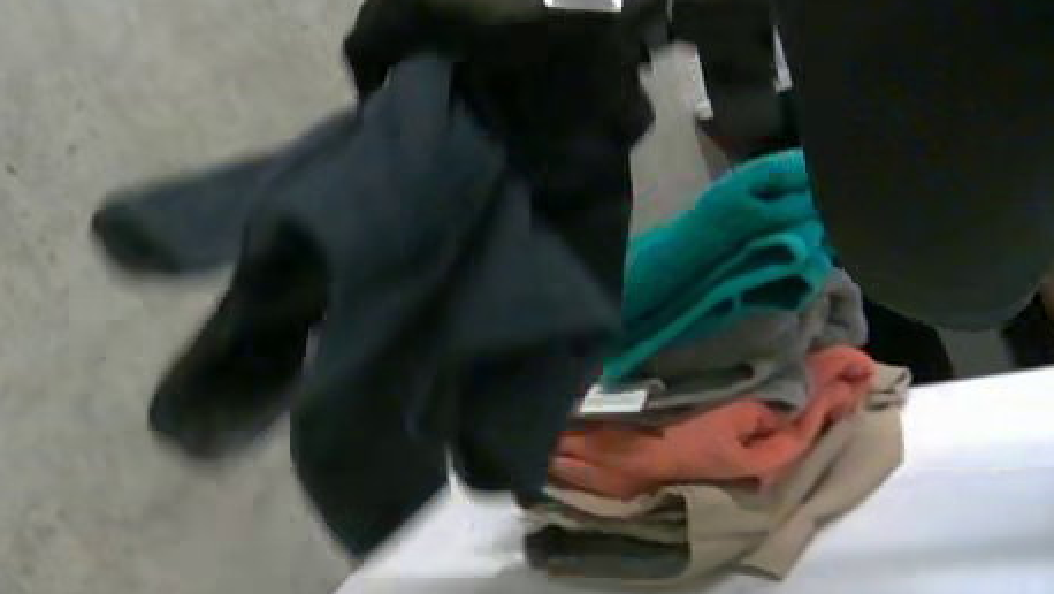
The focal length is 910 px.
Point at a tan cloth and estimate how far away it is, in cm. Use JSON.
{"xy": [726, 528], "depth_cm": 53.7}
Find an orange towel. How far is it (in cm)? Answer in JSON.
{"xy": [739, 438], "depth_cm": 54.1}
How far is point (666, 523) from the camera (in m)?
0.569
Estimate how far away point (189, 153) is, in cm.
83.2
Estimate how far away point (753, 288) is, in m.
0.524
